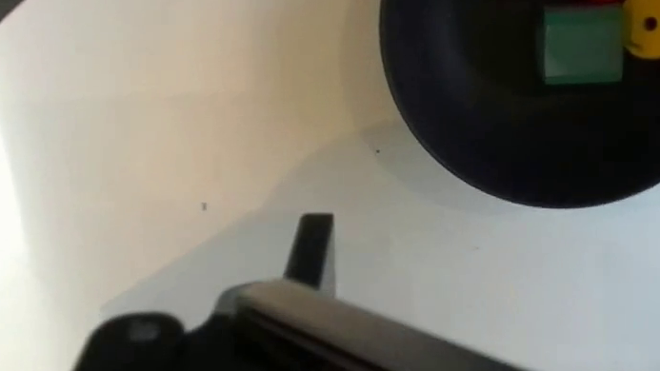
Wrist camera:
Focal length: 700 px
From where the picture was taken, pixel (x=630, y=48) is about 33.5 centimeters away.
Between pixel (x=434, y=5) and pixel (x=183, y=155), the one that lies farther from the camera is pixel (x=183, y=155).
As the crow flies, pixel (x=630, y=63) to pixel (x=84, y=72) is 30.1 centimeters.
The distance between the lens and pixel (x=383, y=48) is 30.4 centimeters.
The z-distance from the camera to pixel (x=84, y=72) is 41.1 centimeters.
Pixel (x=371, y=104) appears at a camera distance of 39.3 centimeters.
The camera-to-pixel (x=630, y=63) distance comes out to 34.1 centimeters.
